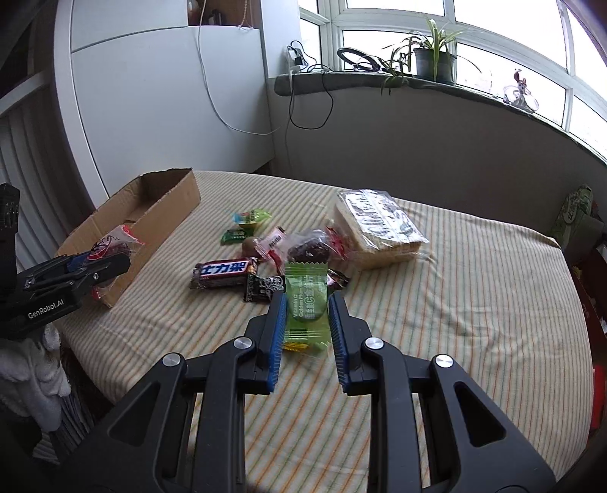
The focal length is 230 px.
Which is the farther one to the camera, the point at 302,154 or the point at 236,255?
the point at 302,154

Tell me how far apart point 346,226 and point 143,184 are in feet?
1.384

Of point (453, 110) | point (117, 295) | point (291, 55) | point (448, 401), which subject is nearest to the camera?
point (448, 401)

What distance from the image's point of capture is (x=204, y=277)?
23.0cm

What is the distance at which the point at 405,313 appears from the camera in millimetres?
202

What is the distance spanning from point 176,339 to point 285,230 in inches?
7.59

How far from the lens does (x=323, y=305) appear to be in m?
0.116

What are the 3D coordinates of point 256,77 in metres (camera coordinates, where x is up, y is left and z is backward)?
(0.545, 0.161, -0.635)

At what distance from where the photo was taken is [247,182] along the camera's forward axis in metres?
0.428

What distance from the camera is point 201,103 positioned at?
49.3 centimetres

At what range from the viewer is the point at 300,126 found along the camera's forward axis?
0.732 metres

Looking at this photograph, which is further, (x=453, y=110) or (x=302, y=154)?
(x=302, y=154)

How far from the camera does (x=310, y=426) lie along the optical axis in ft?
0.433

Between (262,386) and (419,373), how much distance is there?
5.1cm

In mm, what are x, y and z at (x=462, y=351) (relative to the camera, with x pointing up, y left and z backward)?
(-102, -143, -159)

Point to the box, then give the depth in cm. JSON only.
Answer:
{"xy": [159, 205], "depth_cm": 28.3}

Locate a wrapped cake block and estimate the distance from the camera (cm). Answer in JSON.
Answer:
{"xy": [379, 228], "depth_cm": 24.4}

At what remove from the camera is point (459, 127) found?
50.5cm

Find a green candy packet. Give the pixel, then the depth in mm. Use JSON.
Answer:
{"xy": [306, 303], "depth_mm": 116}

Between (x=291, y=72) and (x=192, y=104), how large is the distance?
1.218 ft
